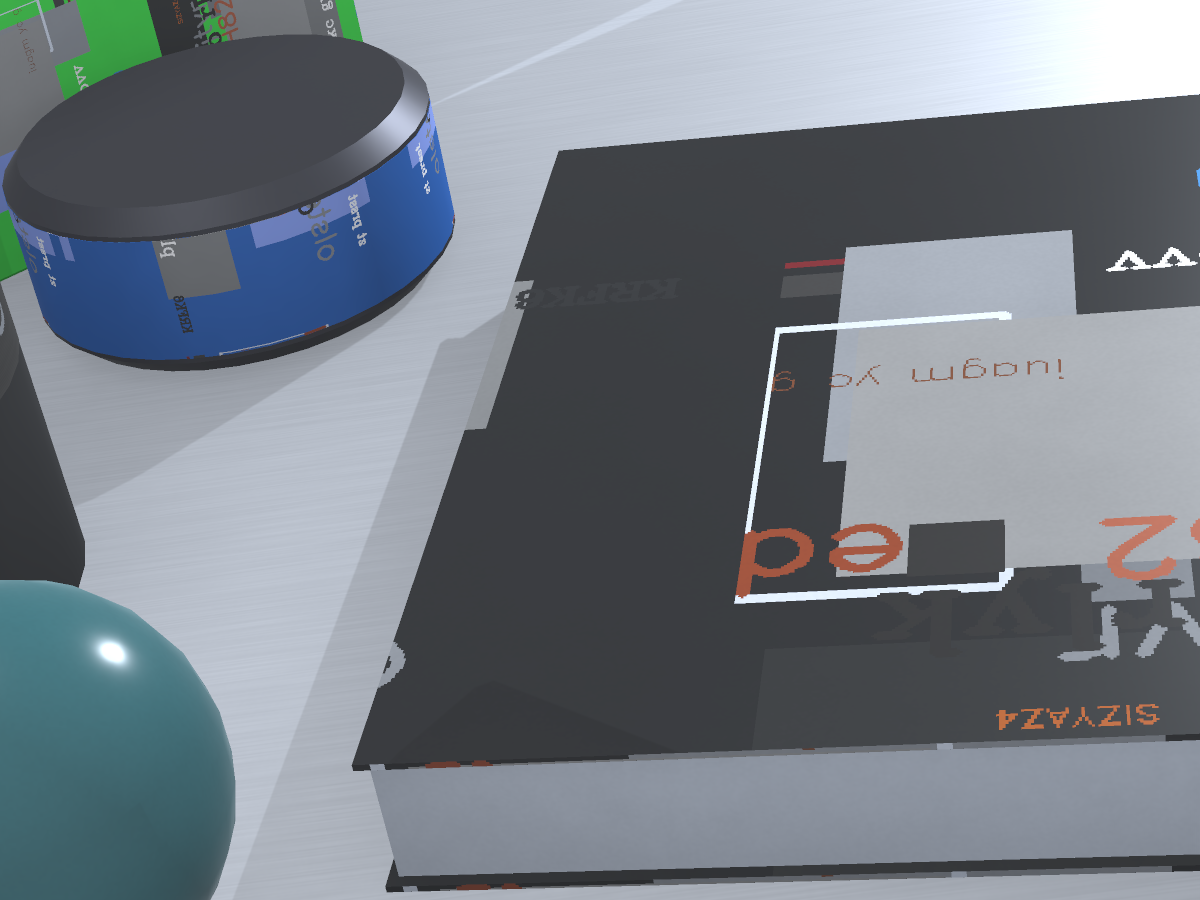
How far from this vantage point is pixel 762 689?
1.044 ft

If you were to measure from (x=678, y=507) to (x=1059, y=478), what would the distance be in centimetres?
5.5

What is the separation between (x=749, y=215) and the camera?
43.3cm

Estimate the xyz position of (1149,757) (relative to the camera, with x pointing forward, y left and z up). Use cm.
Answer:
(30.3, -6.8, -3.8)

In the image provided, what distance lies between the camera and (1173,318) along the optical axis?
1.246 feet

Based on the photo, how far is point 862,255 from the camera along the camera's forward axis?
41.3 centimetres

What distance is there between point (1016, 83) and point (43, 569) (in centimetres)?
23.4

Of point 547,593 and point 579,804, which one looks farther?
point 547,593

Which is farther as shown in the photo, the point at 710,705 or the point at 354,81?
the point at 354,81

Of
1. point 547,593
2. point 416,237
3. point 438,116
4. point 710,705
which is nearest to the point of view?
point 710,705

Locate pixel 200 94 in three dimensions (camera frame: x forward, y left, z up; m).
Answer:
(0.488, 0.080, 0.071)

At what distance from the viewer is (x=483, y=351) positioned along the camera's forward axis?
0.45m

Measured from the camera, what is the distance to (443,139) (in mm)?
537

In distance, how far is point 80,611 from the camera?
12.01 inches

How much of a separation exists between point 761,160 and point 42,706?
0.670 feet

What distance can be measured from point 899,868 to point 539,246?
15.7 cm

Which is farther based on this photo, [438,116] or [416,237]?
[438,116]

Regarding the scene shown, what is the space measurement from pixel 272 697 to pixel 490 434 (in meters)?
0.05

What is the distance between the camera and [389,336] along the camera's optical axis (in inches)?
18.25

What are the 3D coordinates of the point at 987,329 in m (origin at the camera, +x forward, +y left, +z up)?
(0.386, -0.061, 0.019)

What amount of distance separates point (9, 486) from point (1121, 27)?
0.27 m

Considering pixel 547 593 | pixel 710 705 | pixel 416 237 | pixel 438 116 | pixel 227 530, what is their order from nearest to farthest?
pixel 710 705 → pixel 547 593 → pixel 227 530 → pixel 416 237 → pixel 438 116

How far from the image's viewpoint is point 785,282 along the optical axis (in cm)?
41.0
